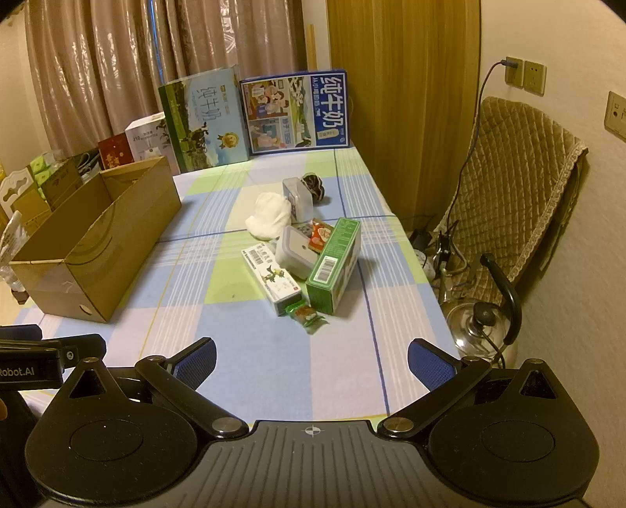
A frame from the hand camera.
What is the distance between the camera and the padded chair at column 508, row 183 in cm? 63.6
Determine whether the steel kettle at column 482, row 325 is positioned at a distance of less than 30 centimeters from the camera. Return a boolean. false
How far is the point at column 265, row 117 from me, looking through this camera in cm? 70.2
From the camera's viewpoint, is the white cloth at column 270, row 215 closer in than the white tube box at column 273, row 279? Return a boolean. false
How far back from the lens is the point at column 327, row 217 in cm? 51.9
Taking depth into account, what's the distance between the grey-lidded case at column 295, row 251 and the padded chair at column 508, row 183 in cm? 64.3
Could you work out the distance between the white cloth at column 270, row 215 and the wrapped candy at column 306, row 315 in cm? 20.9
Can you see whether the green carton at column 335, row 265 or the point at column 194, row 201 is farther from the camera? point at column 194, row 201
